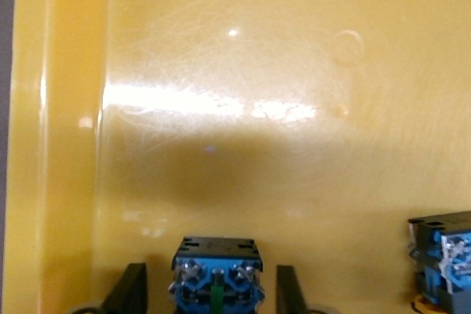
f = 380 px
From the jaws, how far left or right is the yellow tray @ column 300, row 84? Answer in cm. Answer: Right: 3.9 cm.
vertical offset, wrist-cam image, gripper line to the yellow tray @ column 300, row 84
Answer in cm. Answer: Up: 8.7 cm.
